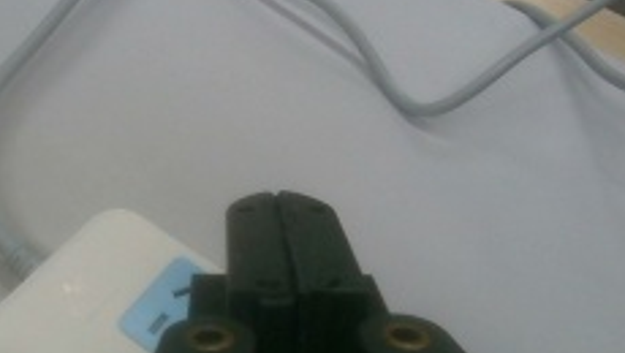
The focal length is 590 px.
Along the viewing axis, the point at (216, 237) lies beyond the strip at pixel (99, 319) by 6.6 cm.
The front-to-back separation from the point at (338, 25) back to the point at (542, 1) is 11.2 cm.
Looking through the camera, the point at (561, 120) is about 35.3 cm away.
Between the point at (495, 137) and the point at (101, 164), the object deeper in the scene is the point at (495, 137).
